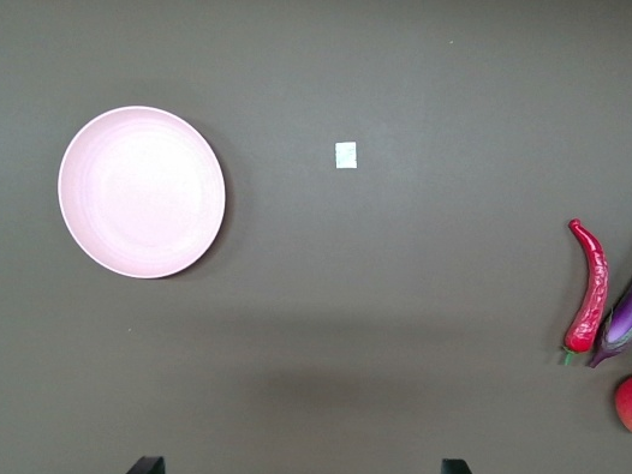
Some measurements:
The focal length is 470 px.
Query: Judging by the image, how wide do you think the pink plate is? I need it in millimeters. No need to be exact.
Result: Around 199 mm across.
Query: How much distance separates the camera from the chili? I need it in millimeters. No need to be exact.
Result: About 549 mm.
